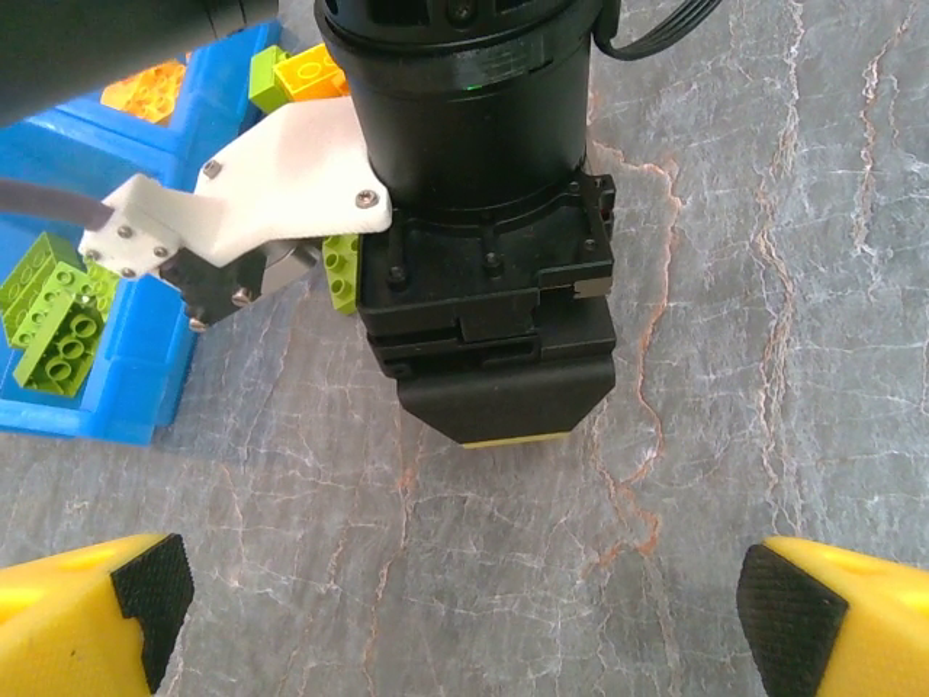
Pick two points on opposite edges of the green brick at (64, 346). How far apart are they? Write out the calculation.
Real size: about 6.2 cm
Opposite edges: (41, 389), (87, 306)
Size in the image = sqrt((87 - 41)^2 + (389 - 306)^2) = 95 px
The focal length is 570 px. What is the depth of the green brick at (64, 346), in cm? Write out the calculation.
Distance = focal length * real size / size in the image = 570 * 6.2 / 95 = 37.2 cm
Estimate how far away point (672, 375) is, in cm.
20.7
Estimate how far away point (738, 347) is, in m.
0.199
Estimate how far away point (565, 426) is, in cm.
17.8
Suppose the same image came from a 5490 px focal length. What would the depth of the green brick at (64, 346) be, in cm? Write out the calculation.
Distance = focal length * real size / size in the image = 5490 * 6.2 / 95 = 358.3 cm
